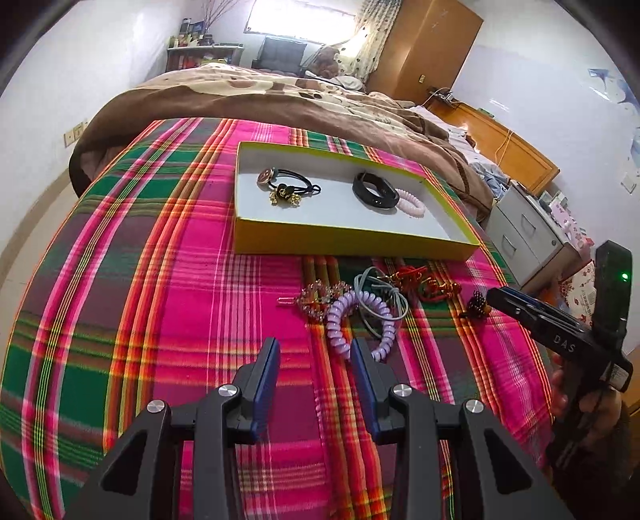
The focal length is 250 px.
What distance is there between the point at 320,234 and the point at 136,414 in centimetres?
17.3

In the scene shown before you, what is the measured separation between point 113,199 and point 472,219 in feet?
1.784

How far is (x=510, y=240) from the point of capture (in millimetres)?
845

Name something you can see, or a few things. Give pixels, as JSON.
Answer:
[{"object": "tall wooden wardrobe", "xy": [423, 43]}]

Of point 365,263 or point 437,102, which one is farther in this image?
point 437,102

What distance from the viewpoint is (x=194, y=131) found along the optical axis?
30.0 cm

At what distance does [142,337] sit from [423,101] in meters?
2.589

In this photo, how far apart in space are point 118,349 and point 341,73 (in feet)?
9.945

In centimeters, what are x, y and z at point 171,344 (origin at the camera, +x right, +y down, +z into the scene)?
(-8.7, 3.9, 12.5)

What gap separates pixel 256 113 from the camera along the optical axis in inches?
23.66

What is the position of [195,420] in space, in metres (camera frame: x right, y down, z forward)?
(-0.041, 0.047, 0.066)

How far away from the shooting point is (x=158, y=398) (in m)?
0.104

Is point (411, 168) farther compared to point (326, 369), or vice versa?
point (411, 168)

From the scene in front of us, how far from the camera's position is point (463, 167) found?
893mm

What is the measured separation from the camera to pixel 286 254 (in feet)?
0.640

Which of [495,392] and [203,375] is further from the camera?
[495,392]

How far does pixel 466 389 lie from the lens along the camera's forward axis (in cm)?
16.2

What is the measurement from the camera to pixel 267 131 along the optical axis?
0.353 m
